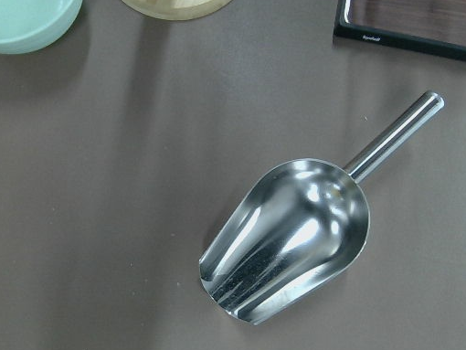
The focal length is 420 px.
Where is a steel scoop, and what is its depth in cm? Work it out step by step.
Location: (287, 238)
Edges: (301, 159), (360, 251)
Size in the image = √((360 − 301)² + (251 − 159)²) = 109 px
Actual size ≈ 8.6 cm
Depth = focal length × actual size / size in the image = 420 × 8.6 / 109 = 33.1 cm
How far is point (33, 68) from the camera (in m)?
0.38
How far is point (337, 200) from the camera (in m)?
0.34
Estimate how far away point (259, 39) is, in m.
0.39
